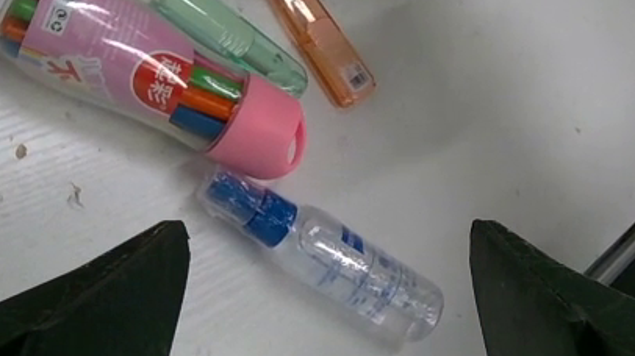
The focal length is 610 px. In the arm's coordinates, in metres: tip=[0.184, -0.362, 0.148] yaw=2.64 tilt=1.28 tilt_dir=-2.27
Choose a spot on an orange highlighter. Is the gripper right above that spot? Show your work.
Orange highlighter: at (324, 47)
Spot straight below the gripper: (157, 293)
Error right in the picture ≈ 0.070 m
Error up in the picture ≈ 0.132 m
Picture right, in the arm's axes = (cos(yaw), sin(yaw)) = (cos(2.64), sin(2.64)) = (-0.877, 0.481)
Picture up, in the arm's axes = (-sin(yaw), cos(yaw)) = (-0.481, -0.877)
Move = error right × picture right + error up × picture up = 0.070 × (-0.877, 0.481) + 0.132 × (-0.481, -0.877) = (-0.125, -0.082) m
New position = tip + move = (0.184, -0.362) + (-0.125, -0.082) = (0.059, -0.444) m
Length of the move = √((-0.125)² + (-0.082)²) = 0.149 m
Lined up (within 0.02 m)? 0.149 ≥ 0.02, so no
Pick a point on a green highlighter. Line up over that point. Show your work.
Green highlighter: at (182, 0)
Spot straight below the gripper: (157, 293)
Error right in the picture ≈ -0.008 m (measured in the arm's xy plane; from this camera angle, the point appears right of the landing spot)
Error up in the picture ≈ 0.133 m
Picture right, in the arm's axes = (cos(yaw), sin(yaw)) = (cos(2.64), sin(2.64)) = (-0.877, 0.481)
Picture up, in the arm's axes = (-sin(yaw), cos(yaw)) = (-0.481, -0.877)
Move = error right × picture right + error up × picture up = -0.008 × (-0.877, 0.481) + 0.133 × (-0.481, -0.877) = (-0.057, -0.120) m
New position = tip + move = (0.184, -0.362) + (-0.057, -0.120) = (0.127, -0.482) m
Length of the move = √((-0.057)² + (-0.120)²) = 0.133 m
Lined up before the move (within 0.02 m)? 0.133 ≥ 0.02, so no
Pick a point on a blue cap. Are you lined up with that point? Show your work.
Blue cap: at (261, 213)
Spot straight below the gripper: (157, 293)
Error right in the picture ≈ 0.035 m
Error up in the picture ≈ 0.035 m
Picture right, in the arm's axes = (cos(yaw), sin(yaw)) = (cos(2.64), sin(2.64)) = (-0.877, 0.481)
Picture up, in the arm's axes = (-sin(yaw), cos(yaw)) = (-0.481, -0.877)
Move = error right × picture right + error up × picture up = 0.035 × (-0.877, 0.481) + 0.035 × (-0.481, -0.877) = (-0.048, -0.014) m
New position = tip + move = (0.184, -0.362) + (-0.048, -0.014) = (0.136, -0.376) m
Length of the move = √((-0.048)² + (-0.014)²) = 0.050 m
Lined up (within 0.02 m)? 0.050 ≥ 0.02, so no
